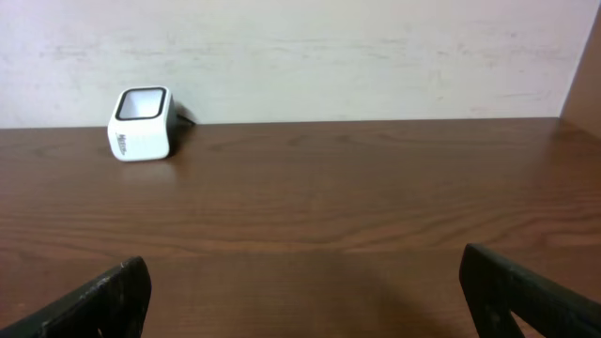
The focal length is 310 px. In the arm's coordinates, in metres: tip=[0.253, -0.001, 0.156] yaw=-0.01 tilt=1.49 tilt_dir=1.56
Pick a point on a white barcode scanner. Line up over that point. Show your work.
White barcode scanner: pixel (143, 122)
Spot straight below the gripper: below the image
Offset right in the image ≈ -0.238 m
Offset up in the image ≈ 0.370 m
Image right, in the arm's axes = (cos(yaw), sin(yaw)) = (cos(-0.01), sin(-0.01)) = (1.000, -0.010)
Image up, in the arm's axes = (-sin(yaw), cos(yaw)) = (0.010, 1.000)
Move = offset right × image right + offset up × image up = -0.238 × (1.000, -0.010) + 0.370 × (0.010, 1.000) = (-0.234, 0.372) m
Goal = tip + move = (0.253, -0.001) + (-0.234, 0.372) = (0.019, 0.371) m
Distance to move = √((-0.234)² + 0.372²) = 0.439 m
Already lined up (within 0.02 m)? 0.439 ≥ 0.02, so no
